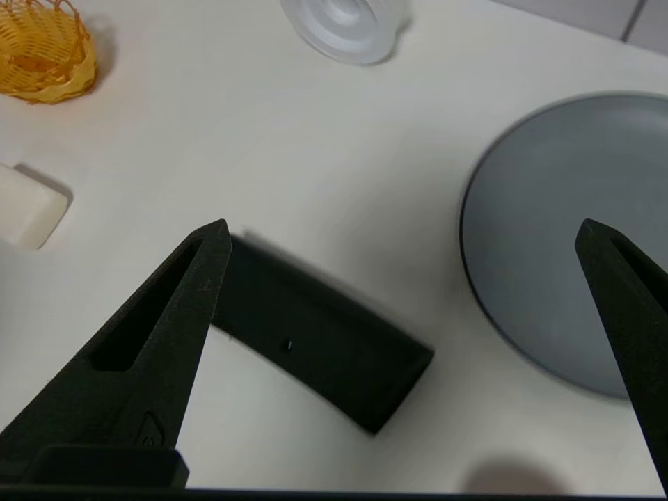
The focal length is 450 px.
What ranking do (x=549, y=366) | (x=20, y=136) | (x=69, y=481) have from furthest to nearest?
(x=20, y=136), (x=549, y=366), (x=69, y=481)

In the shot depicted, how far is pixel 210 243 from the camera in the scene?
0.116 metres

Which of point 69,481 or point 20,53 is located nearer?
point 69,481

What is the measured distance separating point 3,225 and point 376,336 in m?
0.350

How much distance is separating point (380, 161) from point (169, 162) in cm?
20.0

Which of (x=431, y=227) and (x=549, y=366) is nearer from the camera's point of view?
(x=549, y=366)

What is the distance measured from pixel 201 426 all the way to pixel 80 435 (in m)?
0.301

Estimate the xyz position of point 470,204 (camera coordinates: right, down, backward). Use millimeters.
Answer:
(106, -36, -345)

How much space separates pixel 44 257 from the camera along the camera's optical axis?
1.385 ft

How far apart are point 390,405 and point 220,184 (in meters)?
0.248

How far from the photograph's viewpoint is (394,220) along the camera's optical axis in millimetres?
375

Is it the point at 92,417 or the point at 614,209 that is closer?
the point at 92,417

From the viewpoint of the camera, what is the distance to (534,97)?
15.52 inches

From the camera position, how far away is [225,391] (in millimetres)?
350

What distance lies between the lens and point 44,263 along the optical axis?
420 mm

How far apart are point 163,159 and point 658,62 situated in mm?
452

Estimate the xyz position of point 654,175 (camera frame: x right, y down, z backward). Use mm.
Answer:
(250, -58, -336)

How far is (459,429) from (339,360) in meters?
0.097

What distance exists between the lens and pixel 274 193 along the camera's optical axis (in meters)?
0.405

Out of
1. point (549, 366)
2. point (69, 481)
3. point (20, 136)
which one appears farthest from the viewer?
point (20, 136)

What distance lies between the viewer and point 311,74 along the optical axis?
1.490 ft

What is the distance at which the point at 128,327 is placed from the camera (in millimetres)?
90

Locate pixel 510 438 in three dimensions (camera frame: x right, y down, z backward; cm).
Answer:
(12.0, 12.8, -29.8)
